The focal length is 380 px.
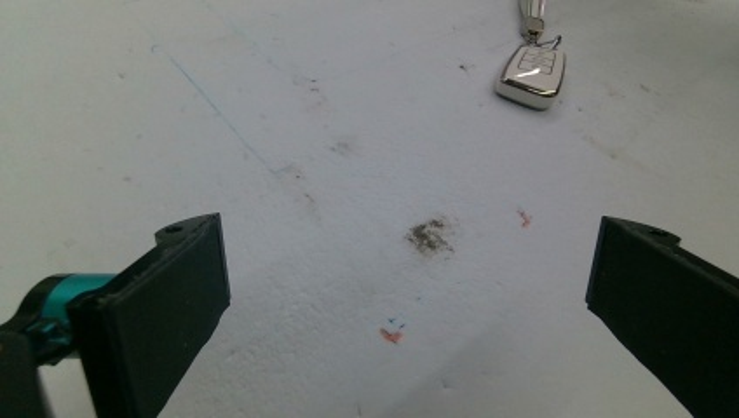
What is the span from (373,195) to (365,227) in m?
0.02

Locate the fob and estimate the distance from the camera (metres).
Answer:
(530, 74), 0.261 metres

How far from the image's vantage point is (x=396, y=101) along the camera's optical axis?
0.25 m

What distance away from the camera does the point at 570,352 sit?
6.40 inches

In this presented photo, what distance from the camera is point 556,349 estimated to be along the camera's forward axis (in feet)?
0.53

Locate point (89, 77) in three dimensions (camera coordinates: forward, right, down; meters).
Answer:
(0.235, -0.175, -0.083)

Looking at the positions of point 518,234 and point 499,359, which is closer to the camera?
point 499,359

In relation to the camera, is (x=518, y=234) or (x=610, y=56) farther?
(x=610, y=56)

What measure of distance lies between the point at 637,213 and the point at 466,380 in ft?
0.48

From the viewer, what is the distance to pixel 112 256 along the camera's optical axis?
0.543 ft

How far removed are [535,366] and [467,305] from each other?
0.04 metres

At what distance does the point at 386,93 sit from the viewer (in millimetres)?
256

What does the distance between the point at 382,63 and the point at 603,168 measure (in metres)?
0.17

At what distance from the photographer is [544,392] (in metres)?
0.15

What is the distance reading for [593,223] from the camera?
0.21 metres

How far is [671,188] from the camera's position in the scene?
23.2cm

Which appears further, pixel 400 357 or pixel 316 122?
pixel 316 122

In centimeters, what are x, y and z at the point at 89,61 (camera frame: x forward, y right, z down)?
(24.4, -18.2, -9.6)
